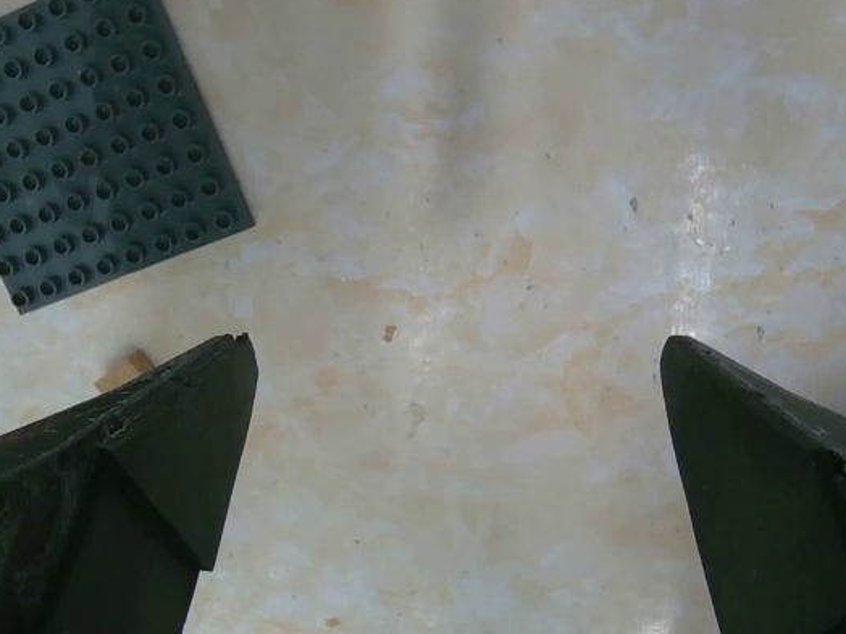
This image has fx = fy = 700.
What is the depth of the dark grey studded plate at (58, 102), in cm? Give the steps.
True span ~ 12.7 cm
Opposite edges: (18, 9), (130, 272)
Apparent span = sqrt((130 - 18)**2 + (272 - 9)**2) = 286 px
Distance from the camera = focal length * true span / apparent span = 700 * 12.7 / 286 = 31.1 cm
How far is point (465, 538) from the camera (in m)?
0.355
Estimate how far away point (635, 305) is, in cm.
32.4
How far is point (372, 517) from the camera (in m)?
0.356
